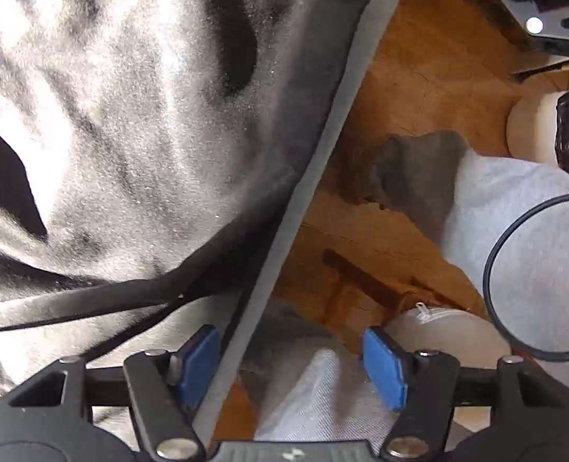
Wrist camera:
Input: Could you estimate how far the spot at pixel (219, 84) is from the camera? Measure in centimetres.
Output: about 18.6 cm
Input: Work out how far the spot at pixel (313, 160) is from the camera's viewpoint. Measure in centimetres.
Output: about 23.1 cm
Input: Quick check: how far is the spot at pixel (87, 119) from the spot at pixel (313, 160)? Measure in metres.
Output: about 0.130 m
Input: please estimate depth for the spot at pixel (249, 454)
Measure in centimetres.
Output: about 5.8 cm
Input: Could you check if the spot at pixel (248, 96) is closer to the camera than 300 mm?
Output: yep
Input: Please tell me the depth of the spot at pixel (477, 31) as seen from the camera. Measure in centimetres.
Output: about 83.8 cm
